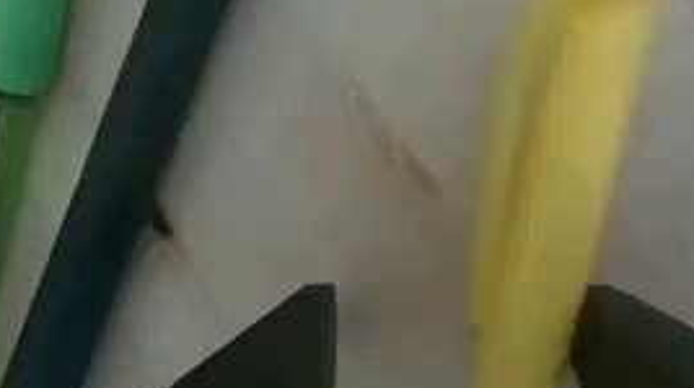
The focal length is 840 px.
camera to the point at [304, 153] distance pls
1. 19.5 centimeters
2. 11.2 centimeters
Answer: 2
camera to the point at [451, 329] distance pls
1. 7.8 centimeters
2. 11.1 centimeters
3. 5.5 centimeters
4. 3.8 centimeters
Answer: 2
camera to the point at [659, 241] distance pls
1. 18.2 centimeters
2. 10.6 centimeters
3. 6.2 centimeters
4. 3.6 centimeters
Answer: 2
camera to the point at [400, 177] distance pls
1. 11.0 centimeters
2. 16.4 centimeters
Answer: 1
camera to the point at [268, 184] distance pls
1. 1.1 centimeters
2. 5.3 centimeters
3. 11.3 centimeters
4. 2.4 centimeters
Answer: 3
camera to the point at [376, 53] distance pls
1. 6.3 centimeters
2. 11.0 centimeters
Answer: 2
